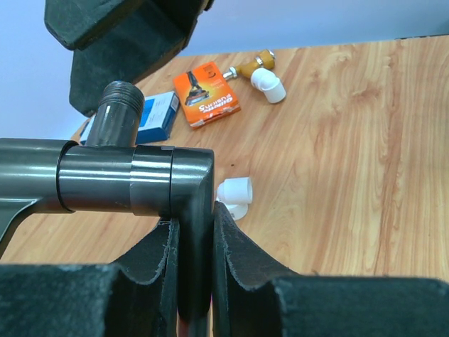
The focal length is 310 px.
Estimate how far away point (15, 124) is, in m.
0.629
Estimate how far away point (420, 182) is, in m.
0.365
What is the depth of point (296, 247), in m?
0.364
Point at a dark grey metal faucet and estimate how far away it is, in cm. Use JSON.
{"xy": [40, 176], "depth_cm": 10.6}
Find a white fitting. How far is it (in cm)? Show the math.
Pixel: (266, 82)
Edges: (254, 70), (282, 99)
Span in the image = √((282 − 254)² + (99 − 70)²) = 40 px
Physical span ≈ 7.2 cm
Distance from the camera = focal length × physical span ÷ span in the image = 310 × 7.2 ÷ 40 = 55.8 cm
